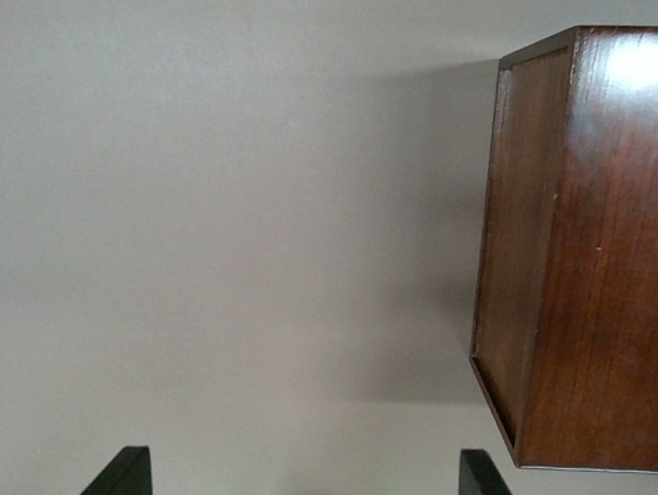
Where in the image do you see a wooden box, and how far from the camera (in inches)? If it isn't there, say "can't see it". (631, 246), 15.0 inches
